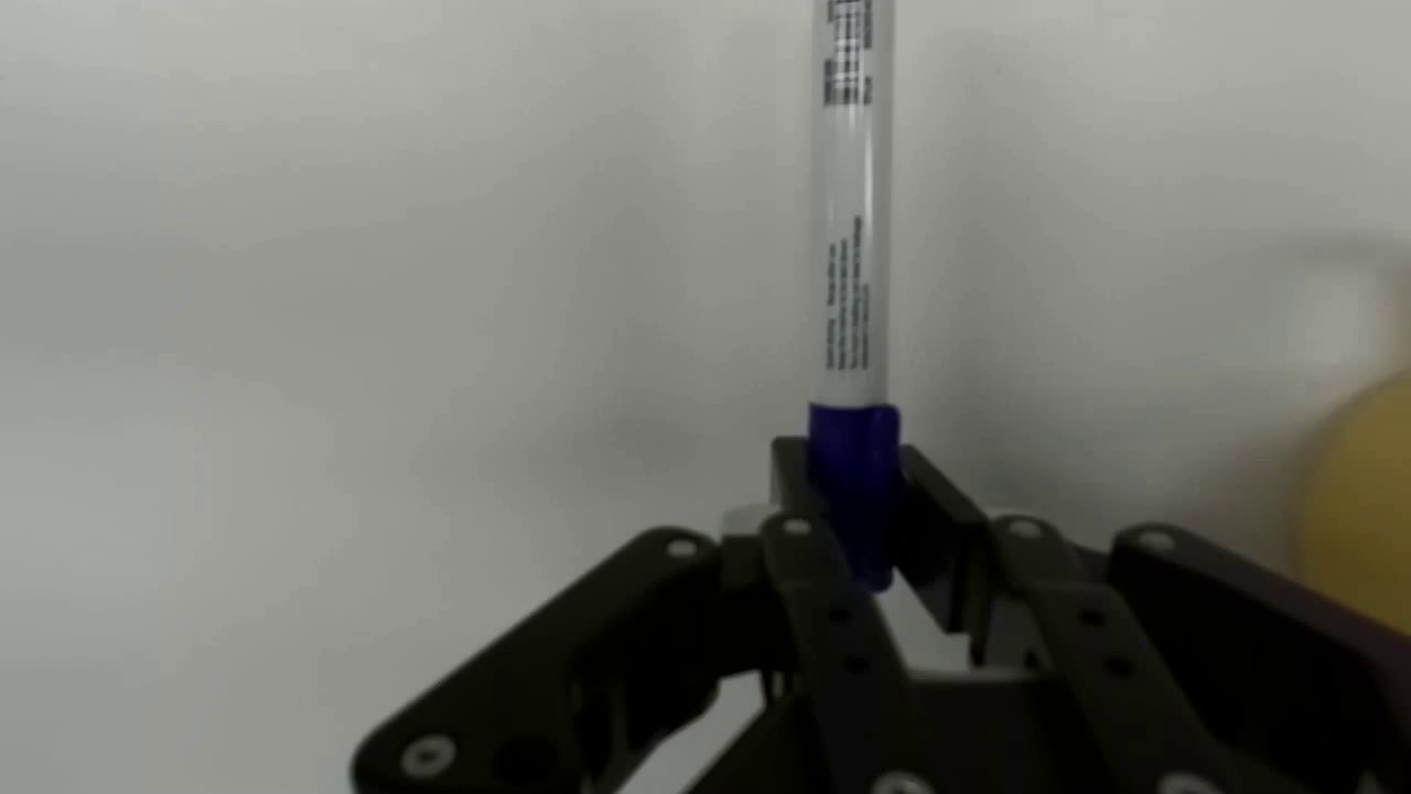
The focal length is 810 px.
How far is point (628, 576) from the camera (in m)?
0.113
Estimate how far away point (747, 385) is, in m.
0.225
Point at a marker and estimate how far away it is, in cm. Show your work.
Location: (854, 422)
Endpoints: (814, 294), (887, 294)
Size in the image = 887 - 814 = 73 px
Real size ~ 1.4 cm
Depth = focal length * real size / size in the image = 810 * 1.4 / 73 = 15.5 cm
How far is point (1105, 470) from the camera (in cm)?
21.9
